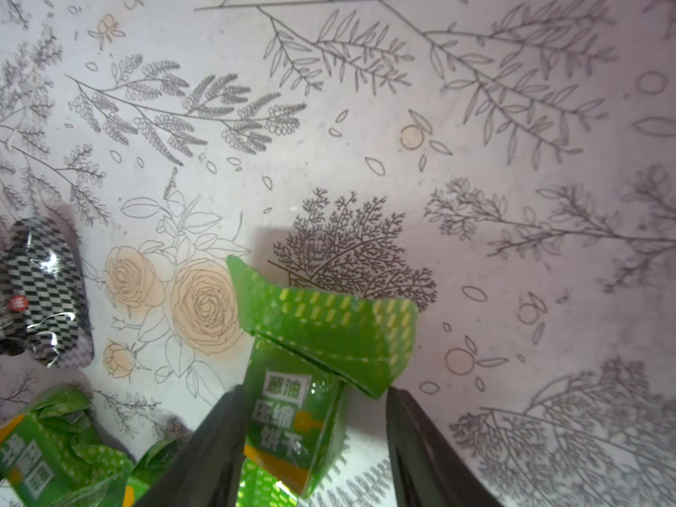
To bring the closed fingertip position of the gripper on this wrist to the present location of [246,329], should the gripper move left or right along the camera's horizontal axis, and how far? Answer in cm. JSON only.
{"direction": "left", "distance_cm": 2.5}

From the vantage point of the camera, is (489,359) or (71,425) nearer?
(489,359)

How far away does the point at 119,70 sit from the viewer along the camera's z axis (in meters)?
0.111

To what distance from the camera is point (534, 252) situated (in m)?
0.095

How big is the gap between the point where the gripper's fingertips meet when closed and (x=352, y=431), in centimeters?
2.6

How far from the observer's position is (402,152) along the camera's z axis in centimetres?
9.8

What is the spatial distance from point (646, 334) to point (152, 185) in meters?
0.179

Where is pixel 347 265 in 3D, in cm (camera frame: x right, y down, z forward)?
(0.3, 0.4, 10.5)

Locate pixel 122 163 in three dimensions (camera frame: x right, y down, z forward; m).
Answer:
(-0.094, -0.037, 0.116)

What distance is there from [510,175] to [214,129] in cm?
10.5

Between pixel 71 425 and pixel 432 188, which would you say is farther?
pixel 71 425

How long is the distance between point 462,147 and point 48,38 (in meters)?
0.181

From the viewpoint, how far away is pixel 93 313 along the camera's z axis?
0.128m

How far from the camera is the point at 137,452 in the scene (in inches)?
5.24

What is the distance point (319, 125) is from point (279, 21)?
37 millimetres

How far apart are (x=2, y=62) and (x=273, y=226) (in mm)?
156

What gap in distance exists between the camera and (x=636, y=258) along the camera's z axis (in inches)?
3.59

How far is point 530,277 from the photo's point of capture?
0.316 ft

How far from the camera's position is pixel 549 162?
0.300 ft

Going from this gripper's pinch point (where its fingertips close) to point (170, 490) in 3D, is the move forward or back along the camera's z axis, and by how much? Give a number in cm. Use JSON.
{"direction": "back", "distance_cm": 3.8}

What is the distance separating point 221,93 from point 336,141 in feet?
0.161

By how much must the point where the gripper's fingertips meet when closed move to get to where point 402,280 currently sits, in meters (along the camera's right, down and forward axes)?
(0.030, -0.040, 0.007)

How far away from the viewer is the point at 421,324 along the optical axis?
103 mm

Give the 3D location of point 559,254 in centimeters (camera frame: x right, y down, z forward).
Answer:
(6.8, 0.0, 9.4)

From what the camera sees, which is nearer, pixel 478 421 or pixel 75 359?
pixel 478 421
